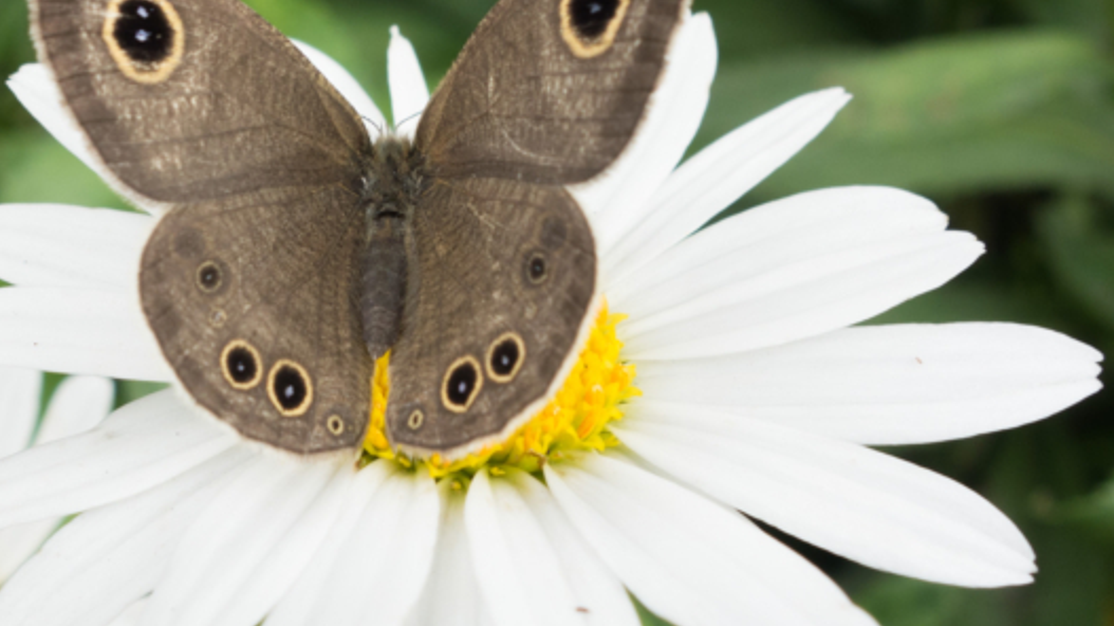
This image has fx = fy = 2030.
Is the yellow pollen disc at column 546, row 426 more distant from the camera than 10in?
No.
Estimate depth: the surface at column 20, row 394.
5.3in or so.
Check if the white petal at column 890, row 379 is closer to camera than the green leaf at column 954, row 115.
Yes.
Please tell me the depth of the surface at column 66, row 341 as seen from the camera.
Depth: 4.9in.
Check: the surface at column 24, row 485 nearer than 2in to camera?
No.
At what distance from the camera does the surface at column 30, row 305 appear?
Maybe 5.0in.
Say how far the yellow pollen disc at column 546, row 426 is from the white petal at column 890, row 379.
They're about 0.9in apart.
